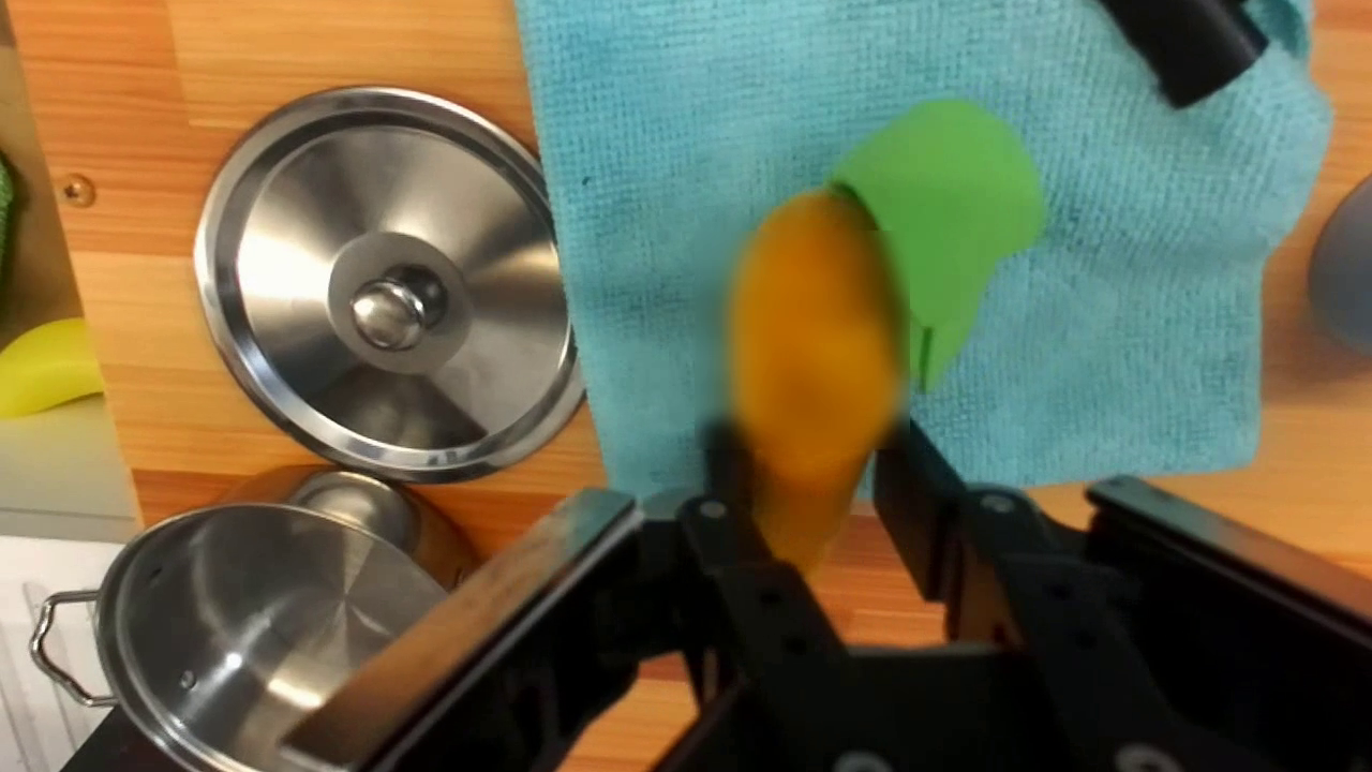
Query: If the robot grabbed at the view's centre and missed the green leaf seen at (953, 204), on which side of the green leaf seen at (953, 204) did that attempt land, left or right?
Result: left
Query: If the steel lid seen at (322, 216) and the green leaf seen at (953, 204) traded places, would the green leaf seen at (953, 204) end up to the left or right of the steel lid seen at (322, 216)?
Result: left
